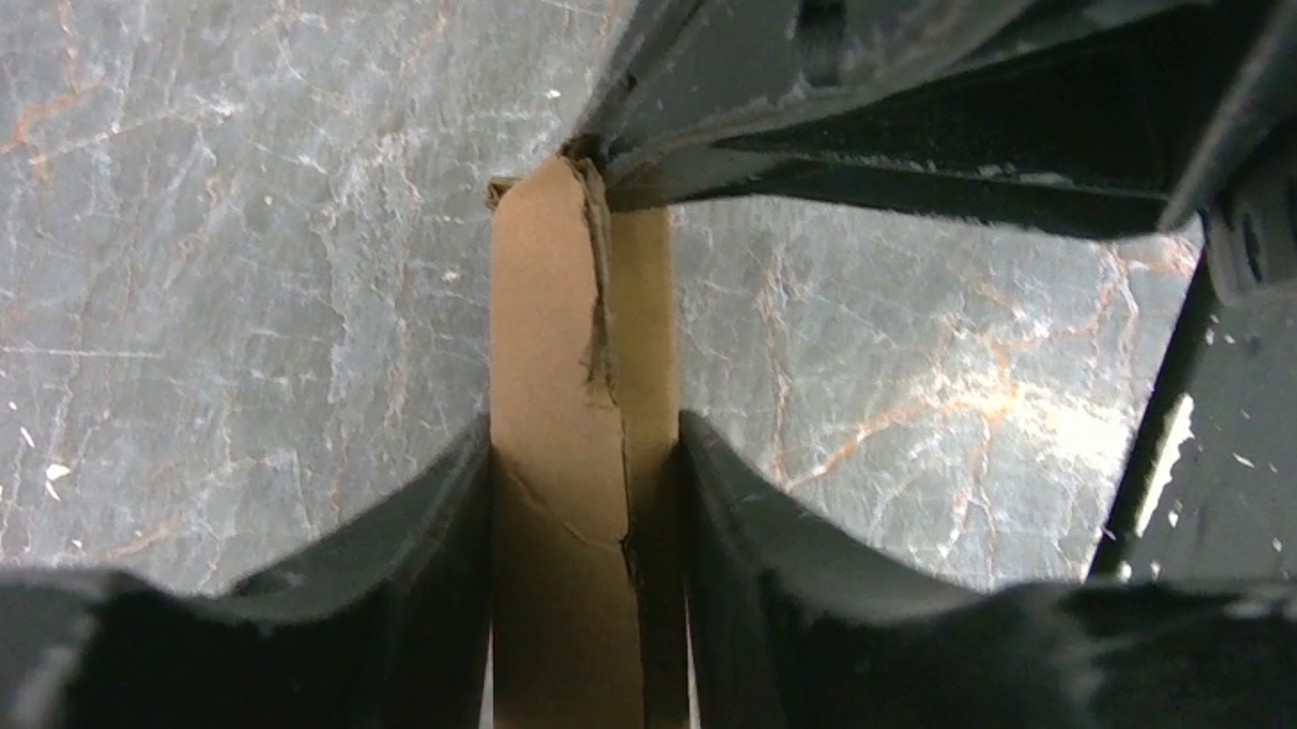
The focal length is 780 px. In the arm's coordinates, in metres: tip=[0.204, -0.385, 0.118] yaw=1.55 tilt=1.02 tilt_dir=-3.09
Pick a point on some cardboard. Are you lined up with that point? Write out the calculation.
Cardboard: at (588, 613)
Spot straight below the gripper: (588, 407)
Offset right in the picture ≈ 0.005 m
Offset up in the picture ≈ -0.030 m
Picture right, in the arm's axes = (cos(yaw), sin(yaw)) = (cos(1.55), sin(1.55)) = (0.021, 1.000)
Picture up, in the arm's axes = (-sin(yaw), cos(yaw)) = (-1.000, 0.021)
Move = offset right × picture right + offset up × picture up = 0.005 × (0.021, 1.000) + (-0.030) × (-1.000, 0.021) = (0.030, 0.004) m
New position = tip + move = (0.204, -0.385) + (0.030, 0.004) = (0.234, -0.381) m
Distance to move = √(0.030² + 0.004²) = 0.030 m
Lined up (within 0.02 m)? 0.030 ≥ 0.02, so no
